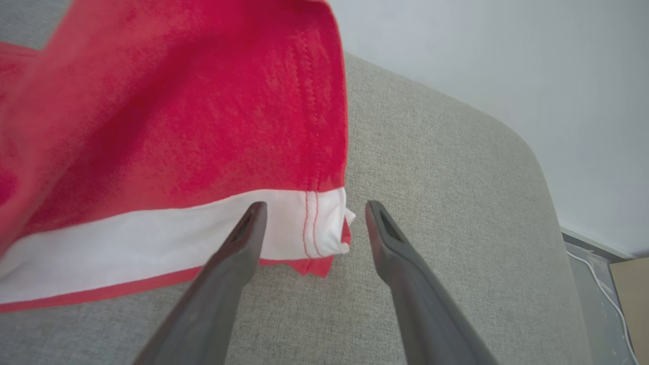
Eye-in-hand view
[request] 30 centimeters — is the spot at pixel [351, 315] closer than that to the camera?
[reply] yes
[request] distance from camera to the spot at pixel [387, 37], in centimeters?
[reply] 35.2 centimeters
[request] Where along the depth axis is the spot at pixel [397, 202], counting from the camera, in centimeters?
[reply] 17.7 centimeters
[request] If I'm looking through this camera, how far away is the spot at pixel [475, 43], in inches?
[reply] 13.1 inches
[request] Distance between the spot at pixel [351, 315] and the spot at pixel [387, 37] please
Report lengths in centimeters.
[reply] 36.2 centimeters
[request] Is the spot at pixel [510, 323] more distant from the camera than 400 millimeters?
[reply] no
